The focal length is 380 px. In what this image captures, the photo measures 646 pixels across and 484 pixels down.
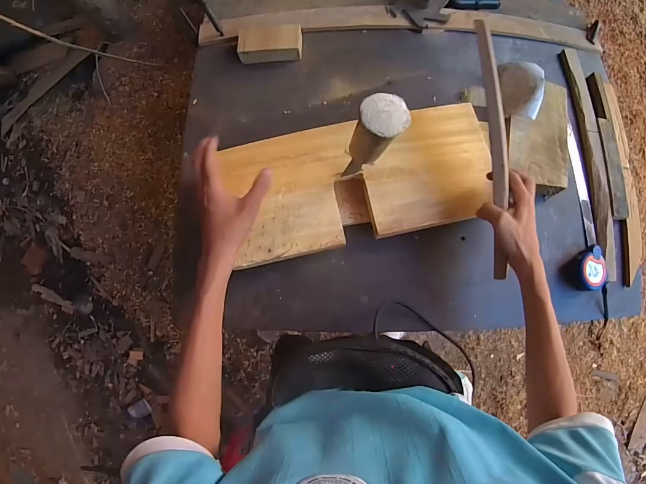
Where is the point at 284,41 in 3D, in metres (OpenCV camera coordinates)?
(-0.059, -0.315, 0.533)

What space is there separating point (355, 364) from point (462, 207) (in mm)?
250

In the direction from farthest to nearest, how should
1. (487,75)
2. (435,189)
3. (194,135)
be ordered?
(194,135) > (435,189) > (487,75)

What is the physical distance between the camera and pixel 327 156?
0.48m

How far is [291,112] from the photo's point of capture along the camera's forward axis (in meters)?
0.55

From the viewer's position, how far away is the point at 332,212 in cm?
48.5

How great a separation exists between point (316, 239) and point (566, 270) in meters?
0.41

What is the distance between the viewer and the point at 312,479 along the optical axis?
0.23m

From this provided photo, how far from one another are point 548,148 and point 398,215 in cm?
27.4

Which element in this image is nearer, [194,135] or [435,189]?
[435,189]

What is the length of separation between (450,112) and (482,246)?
0.658 feet

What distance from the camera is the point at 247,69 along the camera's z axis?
0.57 metres

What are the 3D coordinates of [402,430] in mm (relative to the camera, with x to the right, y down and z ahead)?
(70, 164, 294)

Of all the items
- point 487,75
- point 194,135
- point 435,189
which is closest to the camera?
point 487,75

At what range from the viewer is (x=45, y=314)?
1.27 meters

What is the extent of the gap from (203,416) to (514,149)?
0.54 meters

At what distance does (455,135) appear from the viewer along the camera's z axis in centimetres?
49.1

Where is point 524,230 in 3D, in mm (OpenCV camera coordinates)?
(228, -14, 386)

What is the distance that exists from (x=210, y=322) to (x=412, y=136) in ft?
1.15

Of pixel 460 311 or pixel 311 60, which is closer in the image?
pixel 460 311

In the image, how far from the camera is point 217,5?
0.59m

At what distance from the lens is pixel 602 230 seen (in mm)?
507
